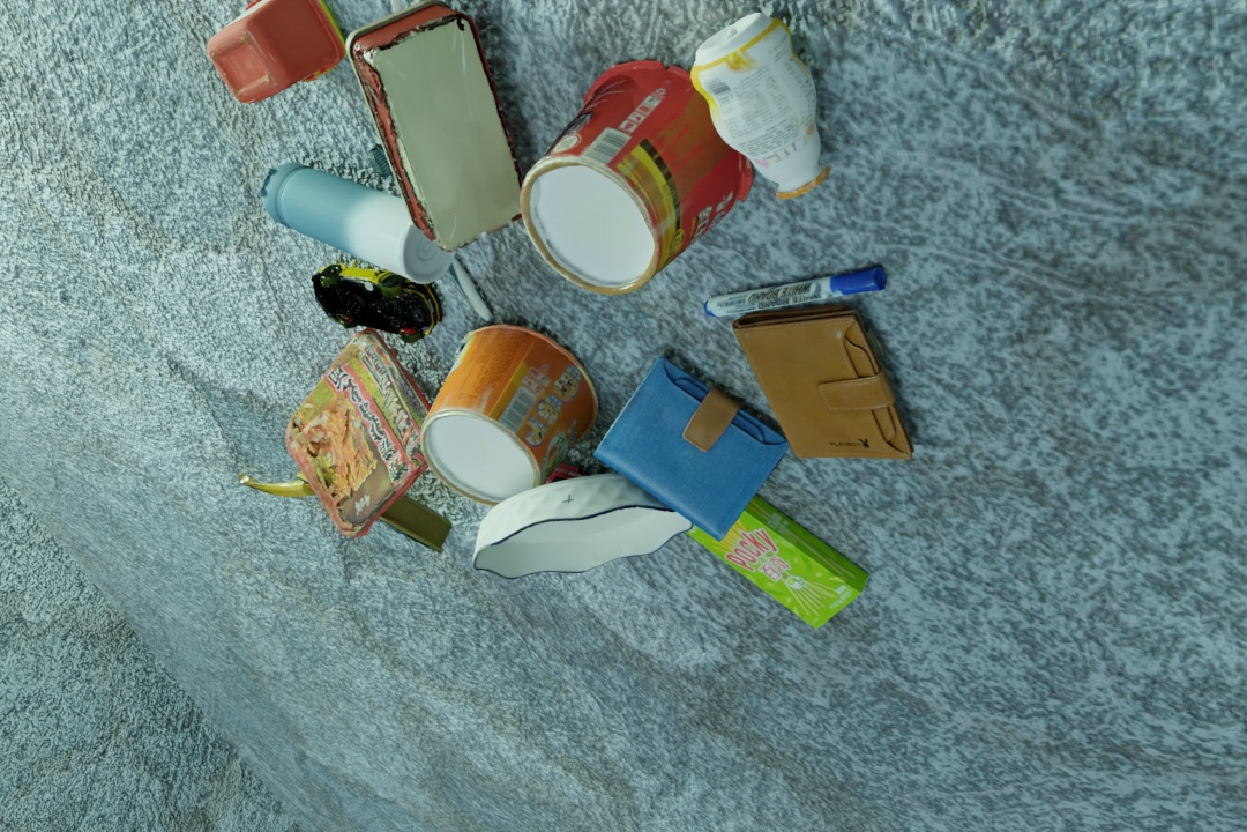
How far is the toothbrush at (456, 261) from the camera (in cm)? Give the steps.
Edge pixels: (371, 147), (494, 321)
Actual span across the view ≈ 19.4 cm
Span in the image = √((494 - 371)² + (321 - 147)²) = 213 px
Focal length ≈ 1060 px
Depth = focal length × actual span / span in the image = 1060 × 19.4 / 213 = 96.5 cm
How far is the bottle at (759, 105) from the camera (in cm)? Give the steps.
Edge pixels: (727, 25), (809, 190)
Actual span across the view ≈ 11.4 cm
Span in the image = √((809 - 727)² + (190 - 25)²) = 184 px
Depth = focal length × actual span / span in the image = 1060 × 11.4 / 184 = 65.7 cm
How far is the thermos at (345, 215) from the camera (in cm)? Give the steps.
Edge pixels: (264, 180), (453, 259)
Actual span across the view ≈ 18.5 cm
Span in the image = √((453 - 264)² + (259 - 180)²) = 205 px
Depth = focal length × actual span / span in the image = 1060 × 18.5 / 205 = 95.7 cm
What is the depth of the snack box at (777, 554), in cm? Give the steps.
Edge pixels: (693, 526), (825, 623)
Actual span across the view ≈ 14.9 cm
Span in the image = √((825 - 693)² + (623 - 526)²) = 164 px
Depth = focal length × actual span / span in the image = 1060 × 14.9 / 164 = 96.3 cm
